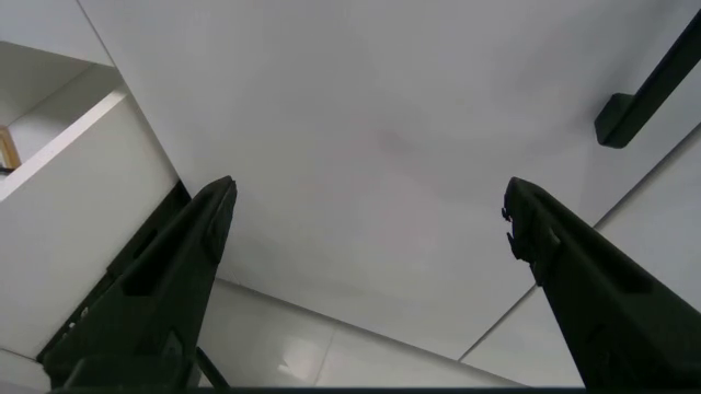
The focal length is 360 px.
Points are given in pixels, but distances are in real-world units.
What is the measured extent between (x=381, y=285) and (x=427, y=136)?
25.9cm

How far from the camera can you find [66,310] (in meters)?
0.336

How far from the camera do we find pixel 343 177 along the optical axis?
12.27 inches

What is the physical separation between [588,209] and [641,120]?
0.303 feet

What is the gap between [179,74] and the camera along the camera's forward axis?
27.8cm

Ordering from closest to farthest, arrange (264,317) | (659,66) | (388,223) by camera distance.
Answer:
(659,66), (388,223), (264,317)

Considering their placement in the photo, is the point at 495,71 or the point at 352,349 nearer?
the point at 495,71

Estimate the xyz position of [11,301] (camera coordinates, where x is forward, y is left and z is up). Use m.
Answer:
(0.285, 0.274, -0.085)

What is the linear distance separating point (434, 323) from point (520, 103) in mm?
367

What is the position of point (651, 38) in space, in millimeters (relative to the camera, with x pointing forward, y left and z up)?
(163, -140, 74)

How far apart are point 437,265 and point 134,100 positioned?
34.5cm

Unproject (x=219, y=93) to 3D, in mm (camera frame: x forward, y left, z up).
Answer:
(279, 102, 82)

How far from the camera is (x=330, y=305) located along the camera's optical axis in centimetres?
58.0

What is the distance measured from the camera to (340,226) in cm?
37.6

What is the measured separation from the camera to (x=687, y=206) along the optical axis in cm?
23.5

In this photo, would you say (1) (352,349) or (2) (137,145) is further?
(1) (352,349)

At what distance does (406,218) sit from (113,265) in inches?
12.22

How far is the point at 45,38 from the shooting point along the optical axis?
29.6 cm

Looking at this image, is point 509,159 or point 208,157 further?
point 208,157

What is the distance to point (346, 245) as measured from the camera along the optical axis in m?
0.405

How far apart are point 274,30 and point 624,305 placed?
21.9cm

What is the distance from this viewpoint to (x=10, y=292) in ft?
0.925

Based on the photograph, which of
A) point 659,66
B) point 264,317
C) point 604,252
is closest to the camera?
point 604,252
